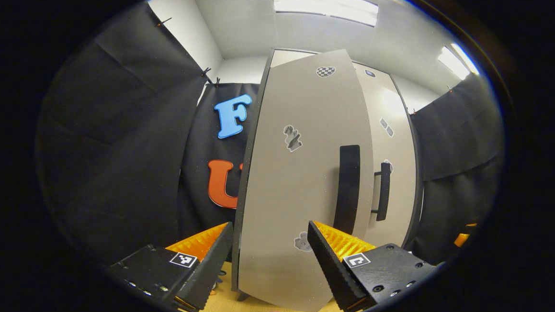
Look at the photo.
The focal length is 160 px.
the point at (372, 78) camera distance ... 42.2 cm
the point at (380, 220) to the point at (192, 239) depth separation ... 14.1 cm
the point at (145, 133) z-depth ... 49.3 cm
farther from lens, the point at (321, 90) or the point at (147, 127) ... the point at (147, 127)
the point at (372, 78) distance from the point at (380, 220) ... 53.4 cm
